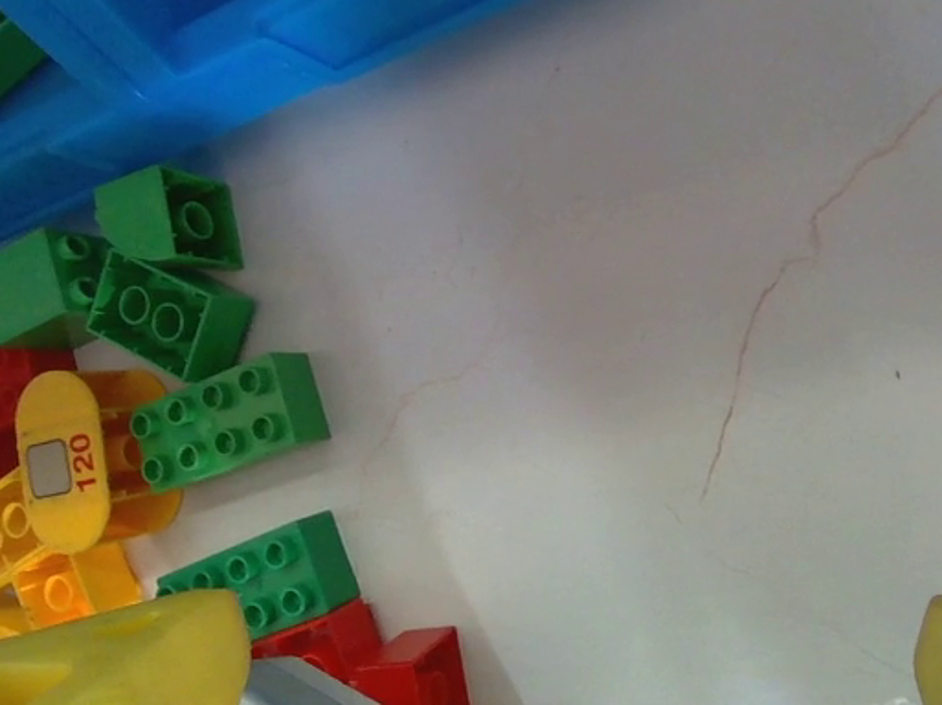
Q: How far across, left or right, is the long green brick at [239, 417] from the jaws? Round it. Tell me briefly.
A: It comes to 11 cm left.
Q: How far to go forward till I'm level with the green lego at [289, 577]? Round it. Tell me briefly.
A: Something like 11 cm.
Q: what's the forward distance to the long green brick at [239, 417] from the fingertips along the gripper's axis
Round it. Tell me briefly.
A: Around 14 cm forward.
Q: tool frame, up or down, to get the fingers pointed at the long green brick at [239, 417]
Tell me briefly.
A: You'd move down.
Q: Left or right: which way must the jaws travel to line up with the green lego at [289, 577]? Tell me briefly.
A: Left, I think.
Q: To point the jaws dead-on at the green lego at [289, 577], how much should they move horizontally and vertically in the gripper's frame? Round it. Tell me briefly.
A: Go 9 cm left and 9 cm down.
